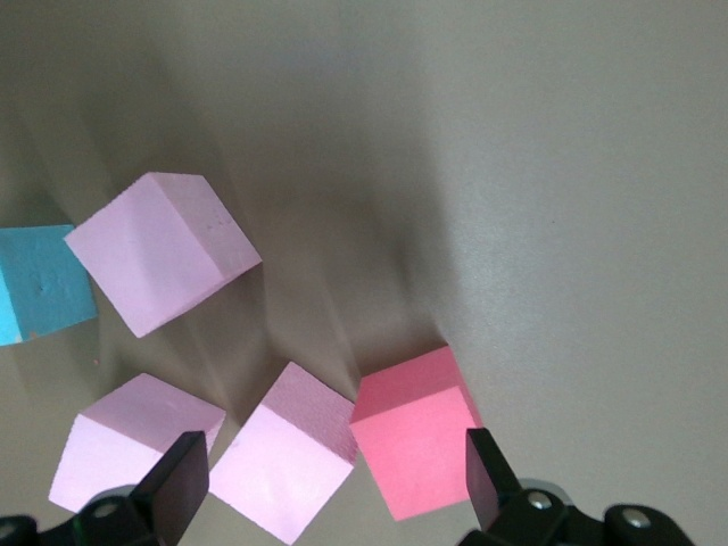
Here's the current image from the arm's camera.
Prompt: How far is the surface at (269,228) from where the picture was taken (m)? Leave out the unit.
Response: 0.265

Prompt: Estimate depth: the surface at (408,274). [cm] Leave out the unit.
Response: 26.2

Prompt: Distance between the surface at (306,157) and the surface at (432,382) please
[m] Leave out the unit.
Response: 0.145

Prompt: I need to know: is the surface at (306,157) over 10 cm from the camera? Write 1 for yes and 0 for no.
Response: 1

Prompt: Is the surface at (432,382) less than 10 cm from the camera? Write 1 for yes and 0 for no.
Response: 0

